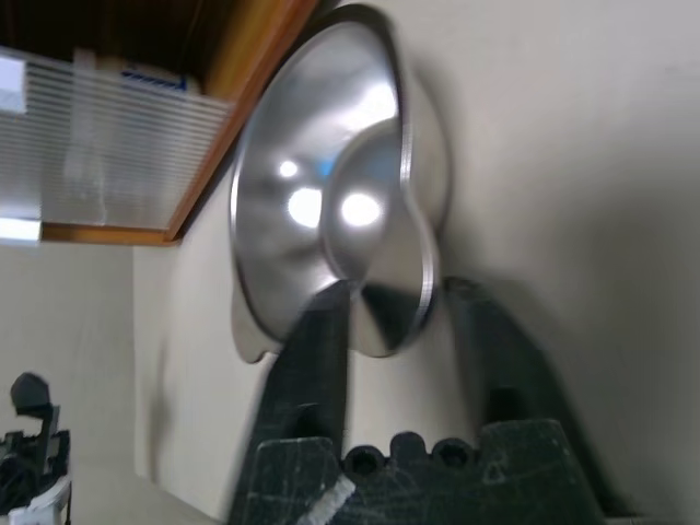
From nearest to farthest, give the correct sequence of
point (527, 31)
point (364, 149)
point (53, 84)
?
point (527, 31) < point (364, 149) < point (53, 84)

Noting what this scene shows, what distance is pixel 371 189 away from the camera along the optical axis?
0.165 metres

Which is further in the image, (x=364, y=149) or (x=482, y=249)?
(x=364, y=149)

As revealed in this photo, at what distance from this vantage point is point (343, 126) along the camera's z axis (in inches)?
6.91

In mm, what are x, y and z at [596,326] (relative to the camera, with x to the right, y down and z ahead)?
(56, 14, 94)

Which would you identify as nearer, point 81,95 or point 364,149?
point 364,149

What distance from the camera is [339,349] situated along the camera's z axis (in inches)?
3.36

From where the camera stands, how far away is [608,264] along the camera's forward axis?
0.093 m

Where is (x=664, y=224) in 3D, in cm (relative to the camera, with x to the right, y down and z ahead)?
(6.4, -0.8, 8.5)

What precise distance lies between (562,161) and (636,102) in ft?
0.061

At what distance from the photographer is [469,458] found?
0.062 m

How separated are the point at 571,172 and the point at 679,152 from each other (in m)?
0.022

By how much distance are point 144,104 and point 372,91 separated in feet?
0.592

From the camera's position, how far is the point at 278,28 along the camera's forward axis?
0.221 m

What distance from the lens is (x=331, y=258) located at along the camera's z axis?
0.594 ft

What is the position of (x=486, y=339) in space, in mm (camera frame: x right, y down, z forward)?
(28, 15, 84)

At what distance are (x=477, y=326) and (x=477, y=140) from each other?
63 mm

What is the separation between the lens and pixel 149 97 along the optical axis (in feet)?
0.853

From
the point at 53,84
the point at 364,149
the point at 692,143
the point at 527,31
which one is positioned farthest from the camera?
the point at 53,84

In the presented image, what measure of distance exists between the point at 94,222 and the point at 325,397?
1.406 ft

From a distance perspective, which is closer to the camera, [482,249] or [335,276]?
[482,249]

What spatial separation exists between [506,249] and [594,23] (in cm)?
5.7

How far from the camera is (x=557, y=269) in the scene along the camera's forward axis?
0.337 feet
